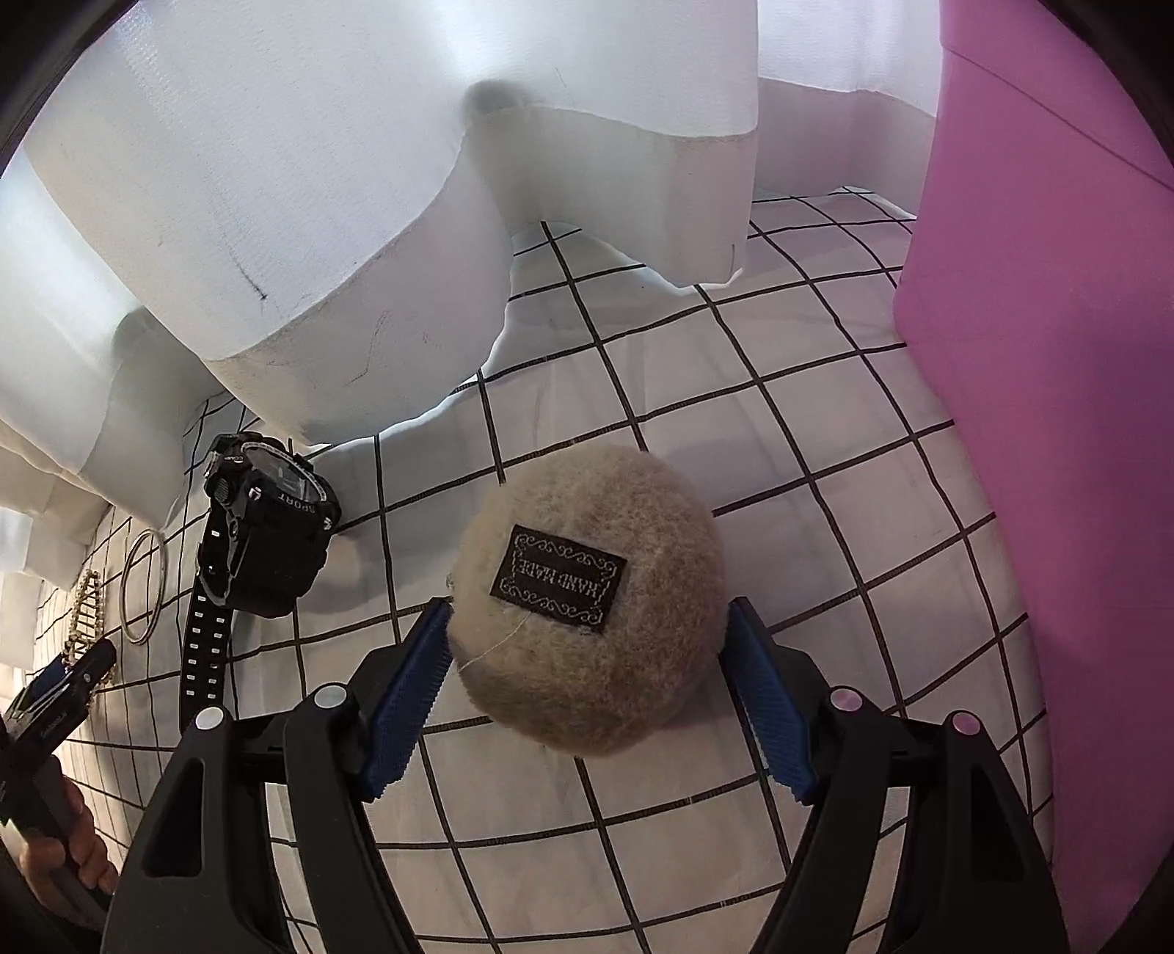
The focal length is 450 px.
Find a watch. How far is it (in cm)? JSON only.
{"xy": [257, 536], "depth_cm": 11.0}
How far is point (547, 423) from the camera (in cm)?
15.6
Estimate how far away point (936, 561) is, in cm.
11.5
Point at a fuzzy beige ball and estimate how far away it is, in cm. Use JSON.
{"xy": [588, 610], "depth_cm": 8.8}
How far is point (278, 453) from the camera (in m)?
0.136
